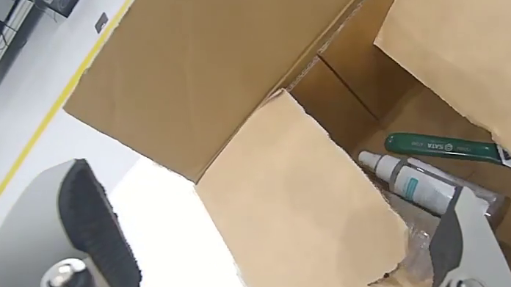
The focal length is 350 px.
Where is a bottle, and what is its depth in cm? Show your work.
Position in the image: (416, 180)
Edge pixels: (422, 207), (438, 169)
Size in the image = sqrt((438 - 422)**2 + (207 - 169)**2) = 41 px
True size ~ 3.8 cm
Distance = focal length * true size / size in the image = 350 * 3.8 / 41 = 32.4 cm
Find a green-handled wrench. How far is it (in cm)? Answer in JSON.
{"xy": [400, 143], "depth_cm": 35.3}
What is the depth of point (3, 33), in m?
2.686
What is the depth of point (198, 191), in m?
0.315
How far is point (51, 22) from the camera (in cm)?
262.0
